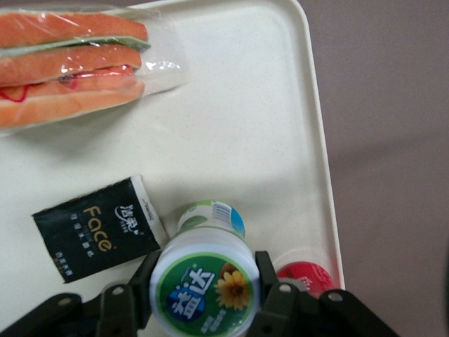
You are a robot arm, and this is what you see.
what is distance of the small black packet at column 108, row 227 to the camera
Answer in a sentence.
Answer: The distance from the camera to the small black packet at column 108, row 227 is 7.0 inches.
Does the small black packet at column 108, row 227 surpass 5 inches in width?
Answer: no
